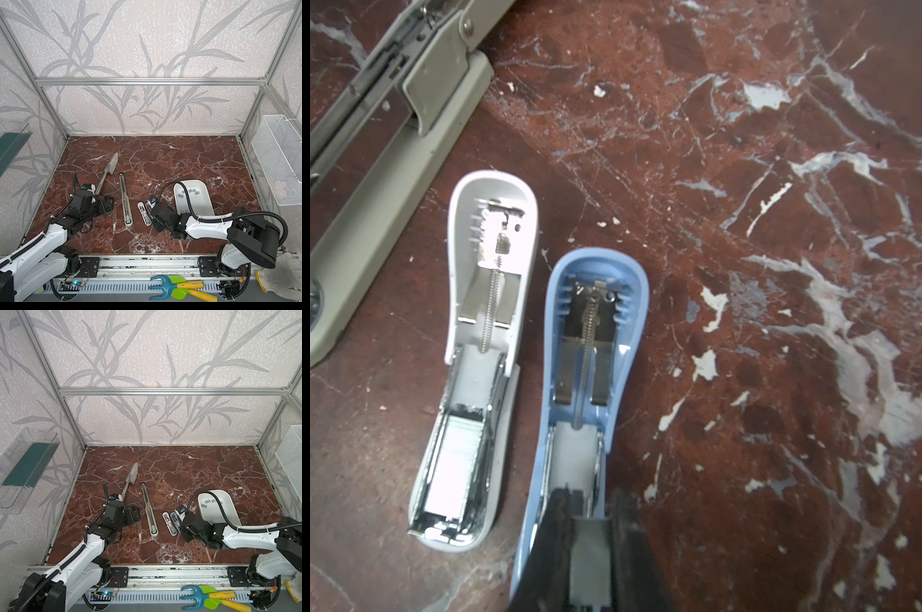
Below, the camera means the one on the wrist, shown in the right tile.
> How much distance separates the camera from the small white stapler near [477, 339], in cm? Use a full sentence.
The small white stapler near [477, 339] sits 11.2 centimetres from the camera.
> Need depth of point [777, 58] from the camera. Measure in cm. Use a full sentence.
Point [777, 58] lies at roughly 17.7 centimetres from the camera.
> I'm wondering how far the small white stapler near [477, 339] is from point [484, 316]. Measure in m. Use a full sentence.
A string stretched from point [484, 316] to the small white stapler near [477, 339] would measure 0.008 metres.
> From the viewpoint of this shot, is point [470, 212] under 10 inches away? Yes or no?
yes
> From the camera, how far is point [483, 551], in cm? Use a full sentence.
Point [483, 551] has a depth from the camera of 11.1 centimetres.
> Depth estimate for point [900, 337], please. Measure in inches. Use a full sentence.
The distance from the camera to point [900, 337] is 5.6 inches.
